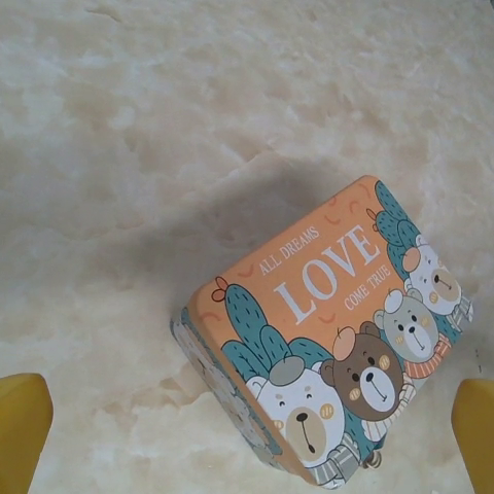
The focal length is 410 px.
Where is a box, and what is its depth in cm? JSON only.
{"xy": [315, 339], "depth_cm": 23.3}
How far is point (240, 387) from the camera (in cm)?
21.9
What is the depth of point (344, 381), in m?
0.231
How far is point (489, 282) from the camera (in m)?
0.413
